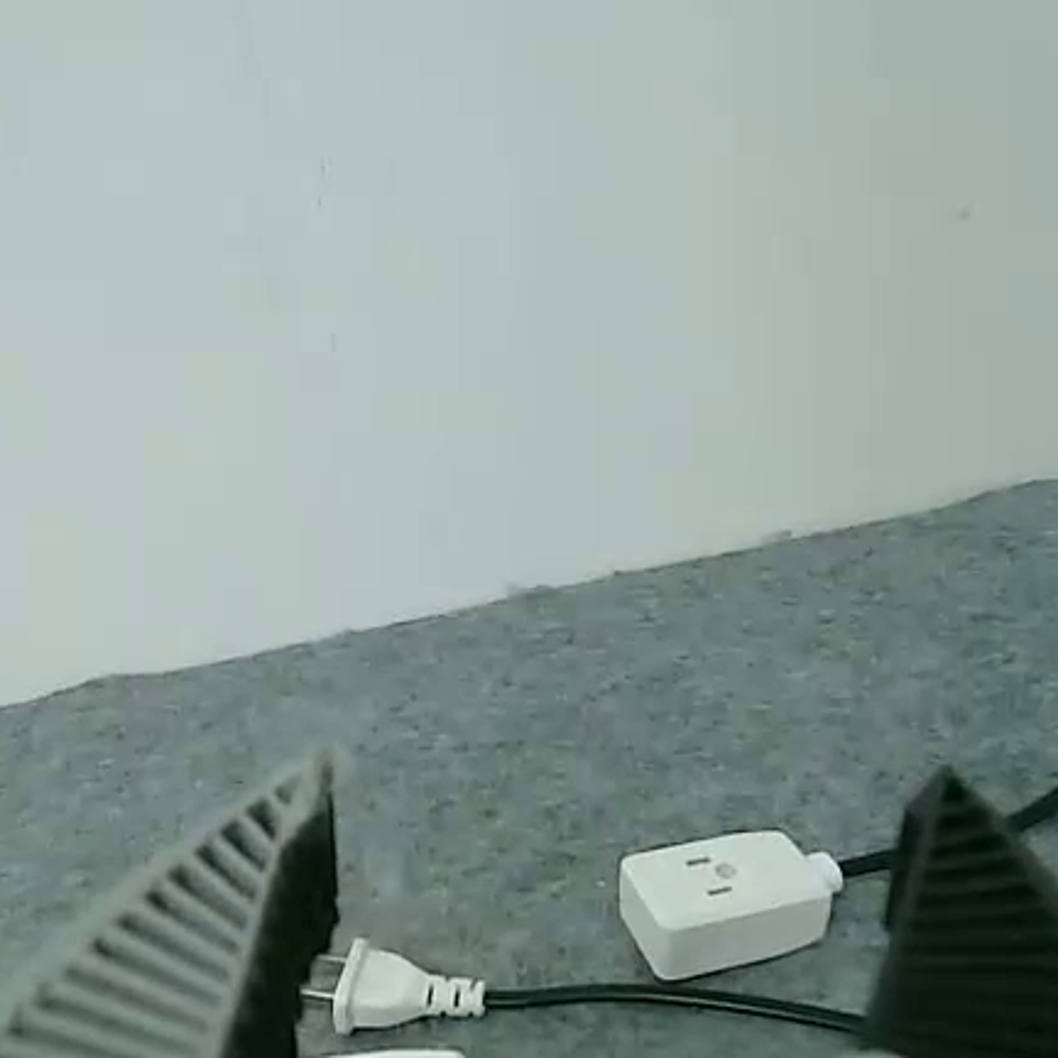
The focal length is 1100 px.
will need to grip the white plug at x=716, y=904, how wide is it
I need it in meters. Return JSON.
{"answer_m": 0.032}
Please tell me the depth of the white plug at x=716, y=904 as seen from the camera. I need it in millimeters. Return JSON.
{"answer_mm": 285}
